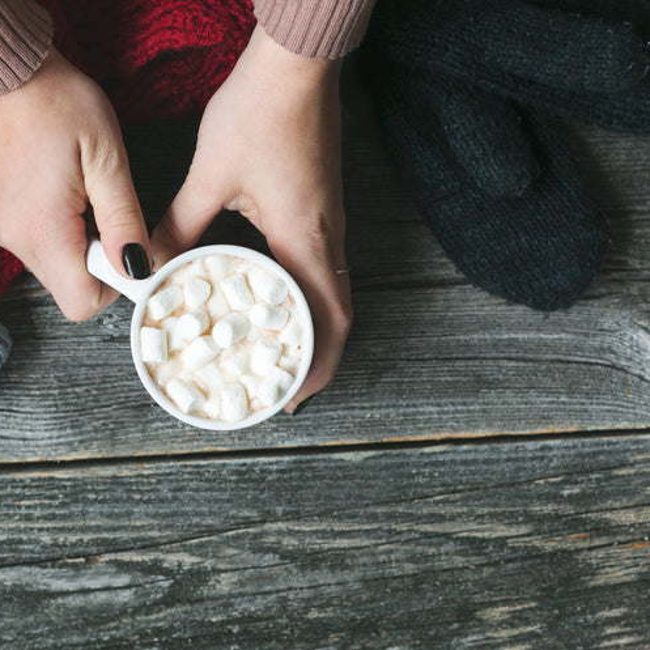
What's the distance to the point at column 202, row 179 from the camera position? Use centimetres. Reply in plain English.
By my estimate, the point at column 202, row 179 is 52.0 centimeters from the camera.
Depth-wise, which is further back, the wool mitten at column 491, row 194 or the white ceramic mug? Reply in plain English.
Between the wool mitten at column 491, row 194 and the white ceramic mug, the more distant from the lens is the wool mitten.
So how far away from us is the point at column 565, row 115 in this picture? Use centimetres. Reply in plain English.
The distance from the camera to the point at column 565, row 115 is 61.9 centimeters.
